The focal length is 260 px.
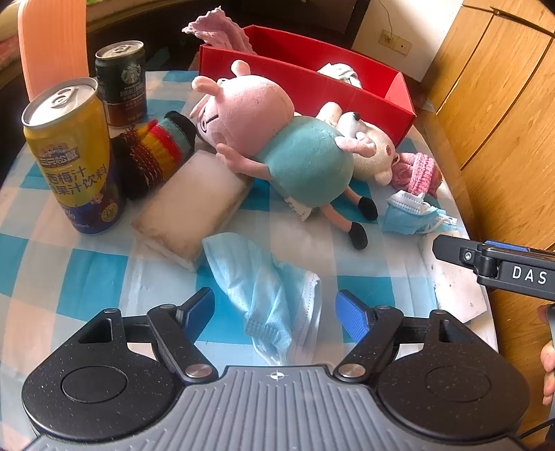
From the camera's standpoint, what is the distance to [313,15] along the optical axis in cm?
70.9

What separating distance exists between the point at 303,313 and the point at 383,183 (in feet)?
0.508

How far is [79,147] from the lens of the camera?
106 millimetres

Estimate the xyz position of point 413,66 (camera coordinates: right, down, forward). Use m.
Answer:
(0.728, -0.889, 1.020)

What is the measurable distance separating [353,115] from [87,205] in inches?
9.54

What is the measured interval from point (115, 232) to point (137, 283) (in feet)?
0.156

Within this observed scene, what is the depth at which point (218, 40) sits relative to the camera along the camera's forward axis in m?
0.263

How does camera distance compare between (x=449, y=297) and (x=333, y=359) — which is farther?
(x=449, y=297)

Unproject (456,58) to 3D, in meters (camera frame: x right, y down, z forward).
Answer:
(0.754, -0.738, 0.695)

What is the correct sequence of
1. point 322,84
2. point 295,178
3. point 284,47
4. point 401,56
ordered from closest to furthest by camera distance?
point 295,178 → point 322,84 → point 284,47 → point 401,56

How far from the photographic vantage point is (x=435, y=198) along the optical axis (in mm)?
262

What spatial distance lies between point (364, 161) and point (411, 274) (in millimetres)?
116

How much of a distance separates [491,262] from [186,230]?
0.186 m

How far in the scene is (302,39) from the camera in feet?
1.139

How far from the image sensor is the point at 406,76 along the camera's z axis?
3.529 feet

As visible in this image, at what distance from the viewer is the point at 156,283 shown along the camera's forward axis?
165 mm

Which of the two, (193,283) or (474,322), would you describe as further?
(474,322)

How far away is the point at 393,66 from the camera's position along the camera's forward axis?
107.2 cm

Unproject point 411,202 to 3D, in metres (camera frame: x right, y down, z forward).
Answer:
(0.115, -0.027, 0.201)

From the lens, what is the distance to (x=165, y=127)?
200 millimetres

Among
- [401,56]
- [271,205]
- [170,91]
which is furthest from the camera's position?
[401,56]

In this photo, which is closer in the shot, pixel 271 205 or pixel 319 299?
pixel 319 299

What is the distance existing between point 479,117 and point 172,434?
2.999ft
